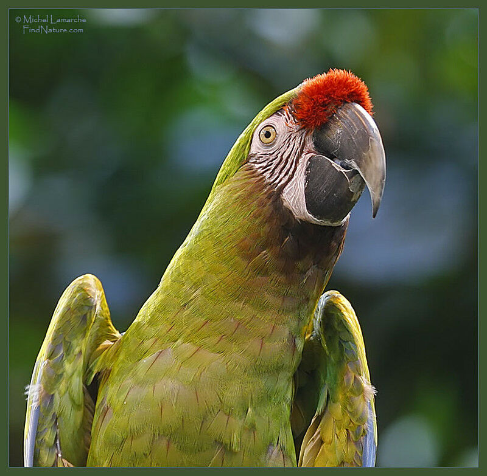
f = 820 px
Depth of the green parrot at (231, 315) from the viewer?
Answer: 556 mm.
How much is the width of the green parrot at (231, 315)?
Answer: 223 mm.
